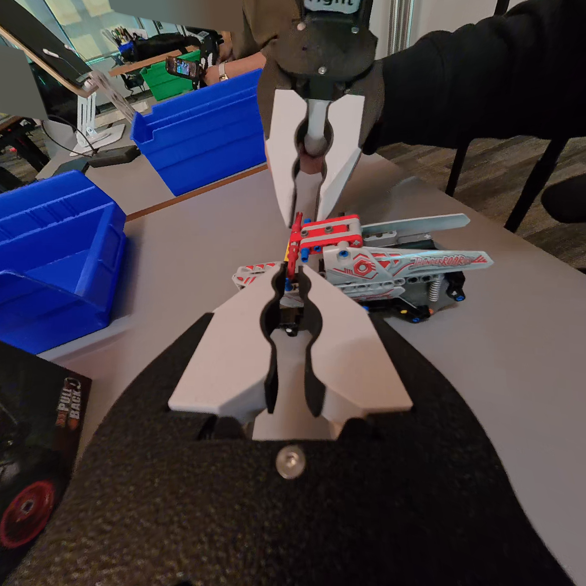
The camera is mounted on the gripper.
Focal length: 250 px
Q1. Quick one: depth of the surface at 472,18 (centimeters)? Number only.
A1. 213.0

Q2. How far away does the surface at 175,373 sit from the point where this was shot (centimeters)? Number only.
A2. 7.2

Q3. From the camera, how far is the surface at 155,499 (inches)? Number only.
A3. 1.8

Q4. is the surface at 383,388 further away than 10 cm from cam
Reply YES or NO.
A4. NO

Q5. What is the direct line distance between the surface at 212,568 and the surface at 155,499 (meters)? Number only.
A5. 0.015

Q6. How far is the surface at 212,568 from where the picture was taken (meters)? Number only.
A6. 0.038

